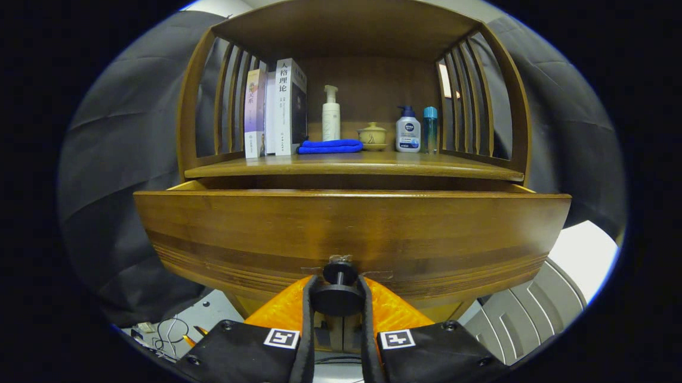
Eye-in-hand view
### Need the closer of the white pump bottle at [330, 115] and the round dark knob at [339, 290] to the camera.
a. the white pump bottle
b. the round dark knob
b

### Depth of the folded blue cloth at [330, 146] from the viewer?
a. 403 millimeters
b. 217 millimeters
a

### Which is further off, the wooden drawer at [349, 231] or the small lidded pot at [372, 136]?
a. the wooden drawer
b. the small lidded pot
b

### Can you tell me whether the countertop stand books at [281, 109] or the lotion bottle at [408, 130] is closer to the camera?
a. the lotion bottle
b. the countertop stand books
b

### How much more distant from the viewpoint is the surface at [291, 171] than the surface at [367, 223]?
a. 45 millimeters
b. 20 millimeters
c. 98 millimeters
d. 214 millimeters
c

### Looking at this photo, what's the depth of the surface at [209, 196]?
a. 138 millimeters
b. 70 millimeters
a

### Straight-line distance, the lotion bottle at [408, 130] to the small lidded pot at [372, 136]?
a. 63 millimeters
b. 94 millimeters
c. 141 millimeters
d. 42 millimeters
b

